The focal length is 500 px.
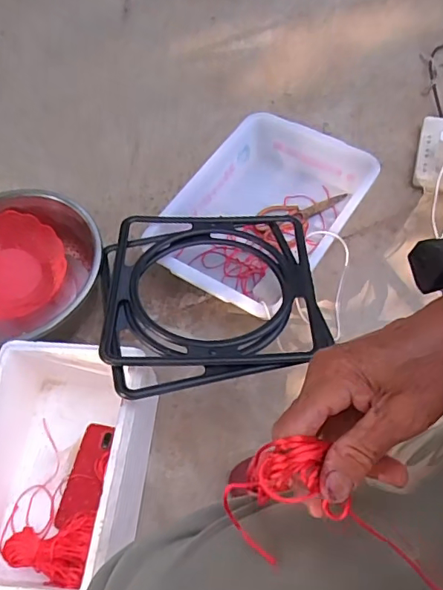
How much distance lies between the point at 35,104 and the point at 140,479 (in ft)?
3.17

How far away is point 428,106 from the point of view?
1.16 metres

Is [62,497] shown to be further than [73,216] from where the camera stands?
No

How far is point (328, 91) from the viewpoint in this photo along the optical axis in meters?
1.20

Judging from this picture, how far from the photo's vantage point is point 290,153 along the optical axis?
1.05 meters

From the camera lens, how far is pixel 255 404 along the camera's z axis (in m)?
0.83

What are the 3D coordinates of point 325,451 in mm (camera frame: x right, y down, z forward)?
(57, 86, 269)

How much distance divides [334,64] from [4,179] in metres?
0.85

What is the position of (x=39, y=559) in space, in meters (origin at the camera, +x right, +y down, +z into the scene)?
(-0.253, 0.368, 0.691)

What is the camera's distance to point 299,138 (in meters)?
1.03

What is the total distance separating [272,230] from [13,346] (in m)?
0.50

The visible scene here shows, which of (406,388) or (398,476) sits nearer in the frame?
(406,388)

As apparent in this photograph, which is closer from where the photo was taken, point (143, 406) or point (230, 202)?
point (143, 406)

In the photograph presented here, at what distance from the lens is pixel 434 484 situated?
339 mm

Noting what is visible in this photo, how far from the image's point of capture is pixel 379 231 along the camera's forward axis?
980 mm

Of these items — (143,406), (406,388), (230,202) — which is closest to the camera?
(406,388)

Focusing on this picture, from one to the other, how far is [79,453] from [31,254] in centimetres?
42.4

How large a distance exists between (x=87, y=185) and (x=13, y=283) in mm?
277

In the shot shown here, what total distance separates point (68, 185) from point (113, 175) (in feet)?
0.34

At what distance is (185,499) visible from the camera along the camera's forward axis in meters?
0.75

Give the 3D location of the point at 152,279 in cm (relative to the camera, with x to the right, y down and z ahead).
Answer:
(-13.5, -3.0, 98.5)

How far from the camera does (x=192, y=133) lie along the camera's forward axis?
1.15m

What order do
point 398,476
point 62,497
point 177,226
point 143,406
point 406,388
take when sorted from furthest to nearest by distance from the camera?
1. point 177,226
2. point 62,497
3. point 143,406
4. point 398,476
5. point 406,388
